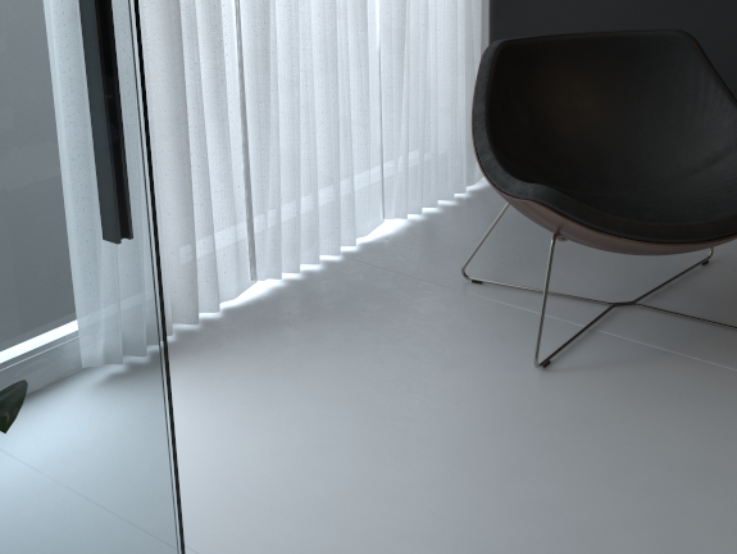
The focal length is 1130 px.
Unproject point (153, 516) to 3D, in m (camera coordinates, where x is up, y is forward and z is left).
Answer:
(-0.31, 1.49, 0.28)

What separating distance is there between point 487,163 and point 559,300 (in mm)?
506

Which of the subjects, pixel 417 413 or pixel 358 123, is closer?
pixel 417 413

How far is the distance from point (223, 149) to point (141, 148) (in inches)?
66.9

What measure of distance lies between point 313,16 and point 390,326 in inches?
36.3

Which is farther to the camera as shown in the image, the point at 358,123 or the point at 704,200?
the point at 358,123

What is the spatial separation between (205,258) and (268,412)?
0.59 meters

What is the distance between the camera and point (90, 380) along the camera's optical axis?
4.41ft

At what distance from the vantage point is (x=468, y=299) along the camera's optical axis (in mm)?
3219

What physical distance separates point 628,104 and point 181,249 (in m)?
1.33

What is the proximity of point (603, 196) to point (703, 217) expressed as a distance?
28 centimetres

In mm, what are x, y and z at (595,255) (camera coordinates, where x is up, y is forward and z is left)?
(68, 3492, -684)

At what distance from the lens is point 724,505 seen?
232 cm

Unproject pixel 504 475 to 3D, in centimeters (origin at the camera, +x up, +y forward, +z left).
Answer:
(-40, 242, -28)

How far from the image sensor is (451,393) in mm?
2738

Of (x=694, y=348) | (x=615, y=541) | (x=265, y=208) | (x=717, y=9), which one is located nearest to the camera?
(x=615, y=541)

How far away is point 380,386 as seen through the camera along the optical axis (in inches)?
109

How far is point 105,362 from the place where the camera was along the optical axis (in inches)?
53.5

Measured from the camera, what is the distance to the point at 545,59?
320 centimetres

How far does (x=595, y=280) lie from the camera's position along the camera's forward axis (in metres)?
3.33

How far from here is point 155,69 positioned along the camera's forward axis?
9.22 feet

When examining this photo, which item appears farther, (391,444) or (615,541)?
(391,444)

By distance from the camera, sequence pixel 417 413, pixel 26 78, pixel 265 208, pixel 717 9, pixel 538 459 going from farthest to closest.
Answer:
pixel 717 9, pixel 265 208, pixel 417 413, pixel 538 459, pixel 26 78
